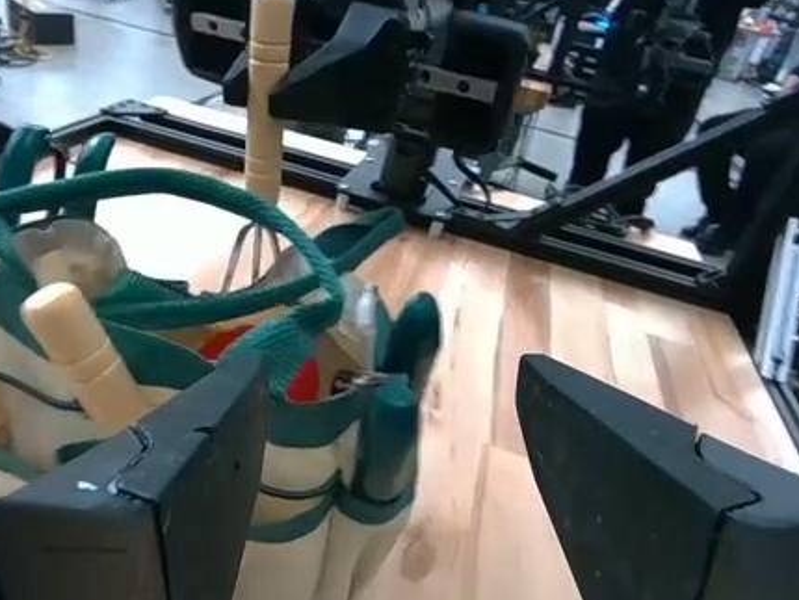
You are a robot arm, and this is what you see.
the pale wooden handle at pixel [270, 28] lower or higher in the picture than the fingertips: higher
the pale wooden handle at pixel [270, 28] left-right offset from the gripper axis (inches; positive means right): -1.5
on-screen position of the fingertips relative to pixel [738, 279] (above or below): below
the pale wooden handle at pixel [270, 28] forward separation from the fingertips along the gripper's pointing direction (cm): 16.5
